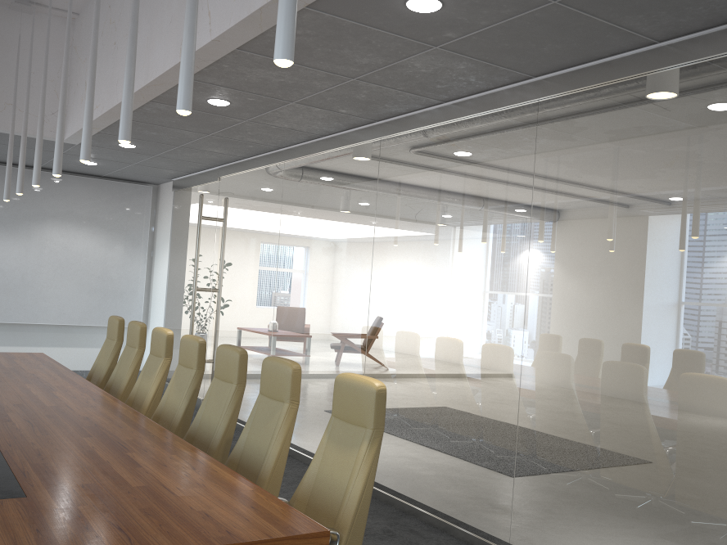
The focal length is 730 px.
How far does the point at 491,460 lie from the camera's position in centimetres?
544

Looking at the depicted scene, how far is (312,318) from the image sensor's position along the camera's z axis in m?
7.82

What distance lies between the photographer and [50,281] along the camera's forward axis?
11670 mm

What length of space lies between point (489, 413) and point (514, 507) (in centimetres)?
69

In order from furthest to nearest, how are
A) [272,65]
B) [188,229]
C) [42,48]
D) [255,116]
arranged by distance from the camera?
[188,229] → [42,48] → [255,116] → [272,65]

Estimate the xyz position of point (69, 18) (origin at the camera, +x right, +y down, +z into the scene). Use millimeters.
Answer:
(-2388, -2069, 5849)

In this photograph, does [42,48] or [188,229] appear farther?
[188,229]

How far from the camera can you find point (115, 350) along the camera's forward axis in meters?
7.76

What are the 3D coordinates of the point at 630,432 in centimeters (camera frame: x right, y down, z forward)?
(163, 98, 448)

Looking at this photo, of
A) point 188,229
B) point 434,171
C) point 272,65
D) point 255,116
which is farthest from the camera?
point 188,229

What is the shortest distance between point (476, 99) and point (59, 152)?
338cm

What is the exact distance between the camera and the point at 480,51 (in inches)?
189

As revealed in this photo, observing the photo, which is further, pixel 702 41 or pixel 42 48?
pixel 42 48

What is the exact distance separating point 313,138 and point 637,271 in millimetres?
4340

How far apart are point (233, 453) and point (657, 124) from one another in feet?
11.0

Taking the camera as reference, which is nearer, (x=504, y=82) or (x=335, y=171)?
(x=504, y=82)

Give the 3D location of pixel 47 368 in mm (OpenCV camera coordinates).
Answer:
(-3102, 943, 7030)

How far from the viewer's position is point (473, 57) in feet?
16.2

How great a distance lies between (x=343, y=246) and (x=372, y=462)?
3.85 m

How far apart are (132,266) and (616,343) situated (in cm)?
960

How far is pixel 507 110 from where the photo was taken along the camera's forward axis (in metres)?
5.58

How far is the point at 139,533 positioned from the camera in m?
2.71

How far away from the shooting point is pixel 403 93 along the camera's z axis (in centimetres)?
594
